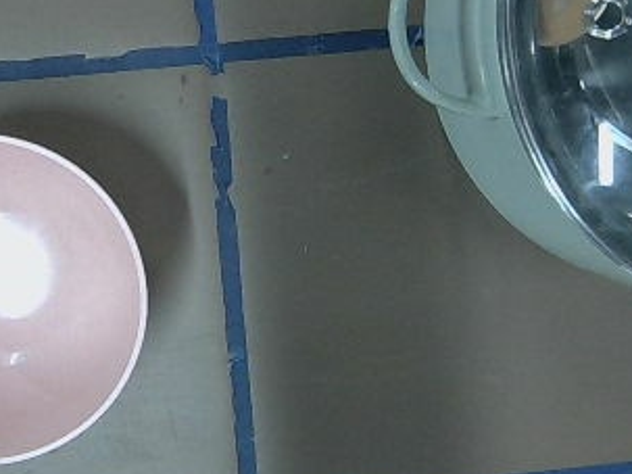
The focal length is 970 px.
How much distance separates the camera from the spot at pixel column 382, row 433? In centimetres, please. Around 51.6 cm.
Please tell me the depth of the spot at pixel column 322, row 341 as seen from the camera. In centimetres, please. Around 50.5 cm.
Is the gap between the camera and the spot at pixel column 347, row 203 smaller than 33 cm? No.
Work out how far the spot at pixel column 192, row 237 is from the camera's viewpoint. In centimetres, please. Around 49.0 cm.
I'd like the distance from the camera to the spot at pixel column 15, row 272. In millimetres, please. Around 474 mm.
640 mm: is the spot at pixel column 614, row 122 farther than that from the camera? No.
